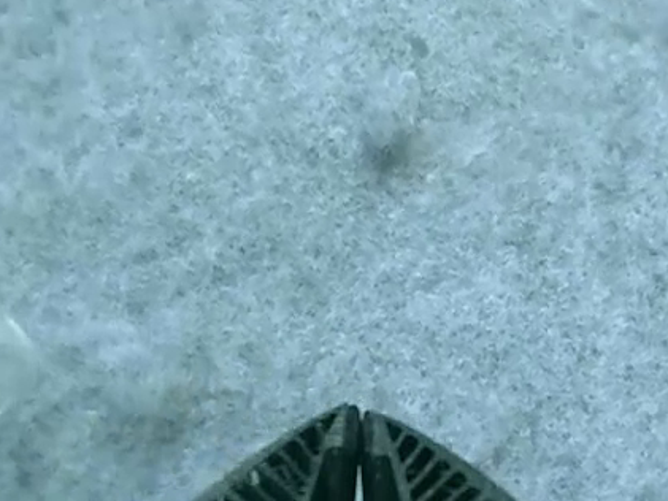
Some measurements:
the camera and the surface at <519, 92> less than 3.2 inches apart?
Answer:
No
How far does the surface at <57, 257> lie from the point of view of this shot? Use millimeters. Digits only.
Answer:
164
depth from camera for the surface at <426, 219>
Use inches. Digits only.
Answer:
7.0
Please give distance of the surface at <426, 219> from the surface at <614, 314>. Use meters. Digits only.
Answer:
0.053
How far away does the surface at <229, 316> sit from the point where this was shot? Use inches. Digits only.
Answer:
6.4
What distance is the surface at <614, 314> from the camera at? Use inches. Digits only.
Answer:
6.7
